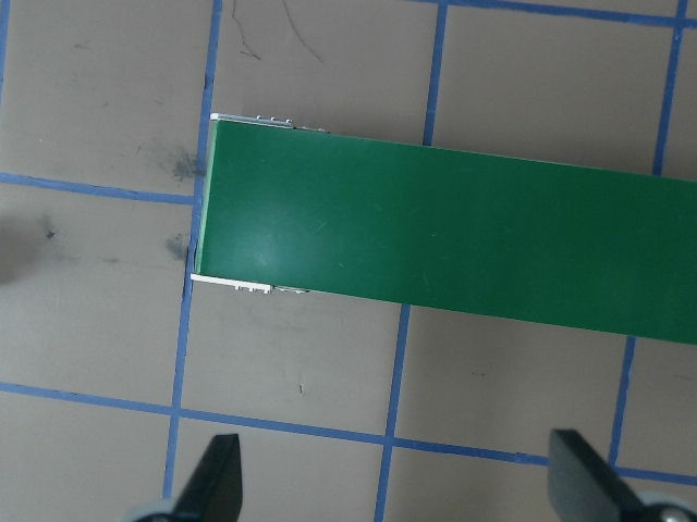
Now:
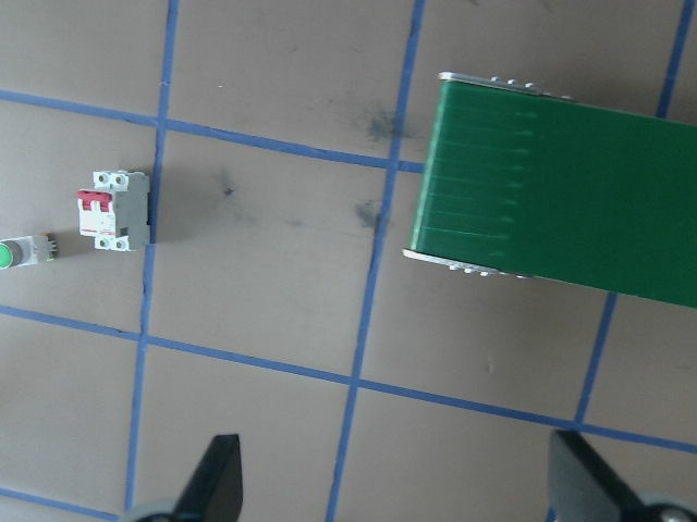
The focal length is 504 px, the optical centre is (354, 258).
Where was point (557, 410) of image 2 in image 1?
[368, 426]
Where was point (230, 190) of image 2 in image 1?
[51, 233]
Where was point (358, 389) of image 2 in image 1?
[180, 419]
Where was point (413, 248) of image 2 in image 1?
[198, 271]
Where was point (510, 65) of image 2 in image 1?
[292, 109]
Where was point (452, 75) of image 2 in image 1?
[219, 115]
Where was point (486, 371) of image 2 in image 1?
[299, 391]
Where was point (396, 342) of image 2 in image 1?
[213, 368]
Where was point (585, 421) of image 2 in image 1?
[395, 435]
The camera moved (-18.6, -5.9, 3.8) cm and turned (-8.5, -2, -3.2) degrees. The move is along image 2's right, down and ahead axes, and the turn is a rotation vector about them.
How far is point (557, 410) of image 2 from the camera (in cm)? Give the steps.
In image 1: (368, 426)
Lens distortion: small
With the camera's turn undone = (368, 426) rotated by (8.5, 2, 3.2) degrees = (378, 347)
Parallax in x = 378 - 557 = -179 px
Pixels from centre = 378 - 354 = 24 px
Depth = (focal length * move right - pixels from centre * move ahead) / parallax = (504 * (-18.6) - 24 * 3.8) / (-179) = (-9374.4 - 91.2) / (-179) = -9465.6 / (-179) = 52.9 cm
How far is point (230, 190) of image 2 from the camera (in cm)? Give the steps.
In image 1: (51, 233)
Lens distortion: small
With the camera's turn undone = (51, 233) rotated by (8.5, 2, 3.2) degrees = (72, 142)
Parallax in x = 72 - 230 = -158 px
Pixels from centre = 72 - 354 = -282 px
Depth = (focal length * move right - pixels from centre * move ahead) / parallax = (504 * (-18.6) - (-282) * 3.8) / (-158) = (-9374.4 - (-1071.6)) / (-158) = -8302.8 / (-158) = 52.5 cm
